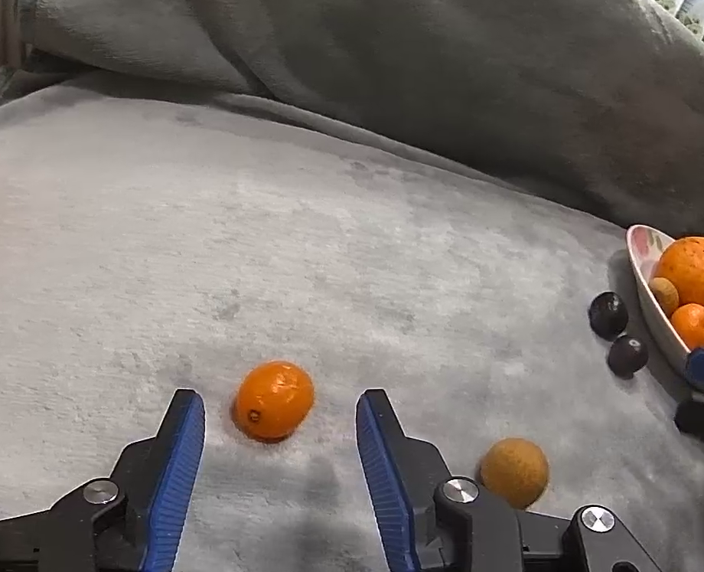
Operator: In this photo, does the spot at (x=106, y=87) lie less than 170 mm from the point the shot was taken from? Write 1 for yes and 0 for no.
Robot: 0
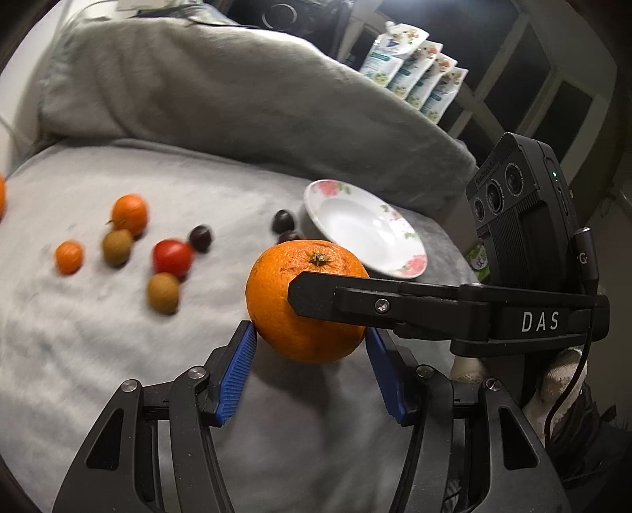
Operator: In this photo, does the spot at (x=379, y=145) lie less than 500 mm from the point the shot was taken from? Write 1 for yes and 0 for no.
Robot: 1
